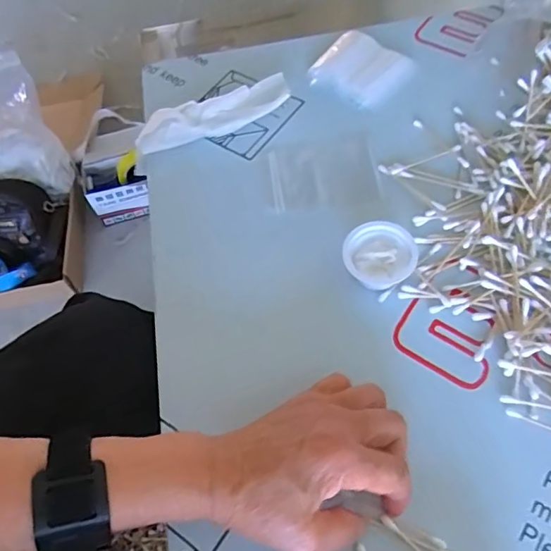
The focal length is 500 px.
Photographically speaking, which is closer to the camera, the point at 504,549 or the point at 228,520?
the point at 228,520

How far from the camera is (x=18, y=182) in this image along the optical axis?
884mm

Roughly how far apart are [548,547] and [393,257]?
0.681 ft

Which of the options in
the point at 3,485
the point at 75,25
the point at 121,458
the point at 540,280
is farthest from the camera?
the point at 75,25

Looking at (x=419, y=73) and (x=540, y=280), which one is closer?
(x=540, y=280)

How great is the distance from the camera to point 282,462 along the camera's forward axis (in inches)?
10.90

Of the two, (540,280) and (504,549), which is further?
(540,280)

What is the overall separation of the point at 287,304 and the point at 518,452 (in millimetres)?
186

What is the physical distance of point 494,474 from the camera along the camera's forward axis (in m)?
0.328

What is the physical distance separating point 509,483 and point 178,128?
38.7 cm

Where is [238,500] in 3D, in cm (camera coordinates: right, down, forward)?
(-2.0, 12.1, 27.1)

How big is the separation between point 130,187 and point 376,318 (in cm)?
68.9

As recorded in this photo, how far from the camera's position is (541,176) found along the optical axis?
0.405 metres

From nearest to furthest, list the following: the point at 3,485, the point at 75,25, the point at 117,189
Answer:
the point at 3,485
the point at 117,189
the point at 75,25

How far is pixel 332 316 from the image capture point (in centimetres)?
38.6

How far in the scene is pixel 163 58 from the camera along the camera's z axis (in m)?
0.553

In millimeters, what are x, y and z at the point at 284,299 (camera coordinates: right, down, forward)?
(7, 18, 392)

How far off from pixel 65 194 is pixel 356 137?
0.678 meters

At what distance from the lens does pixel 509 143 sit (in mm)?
445

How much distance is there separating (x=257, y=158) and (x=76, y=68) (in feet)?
3.329

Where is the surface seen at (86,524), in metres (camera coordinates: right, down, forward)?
(-0.096, 0.126, 0.255)

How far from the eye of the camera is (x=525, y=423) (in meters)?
0.335

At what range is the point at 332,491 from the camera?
0.272 meters
